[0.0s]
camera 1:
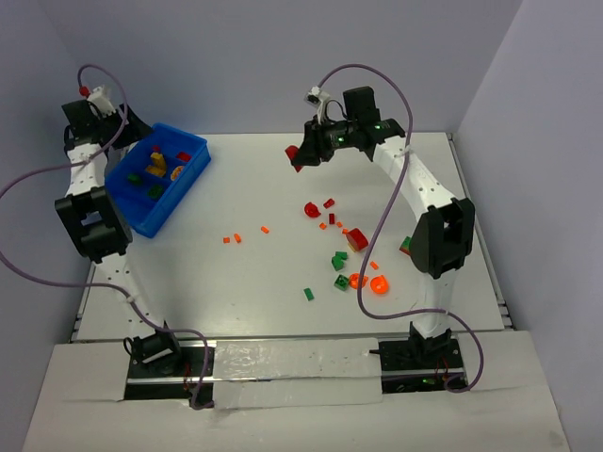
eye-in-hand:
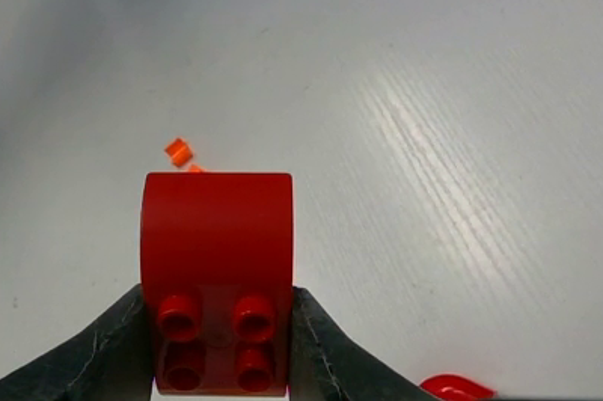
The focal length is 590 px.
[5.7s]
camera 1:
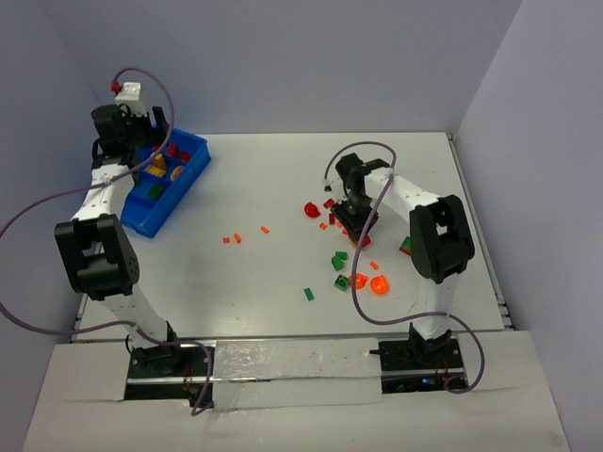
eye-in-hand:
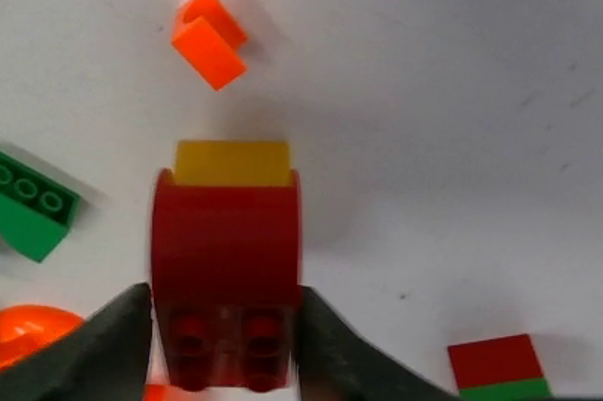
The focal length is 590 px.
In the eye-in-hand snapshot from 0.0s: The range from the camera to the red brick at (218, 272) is 5 inches.
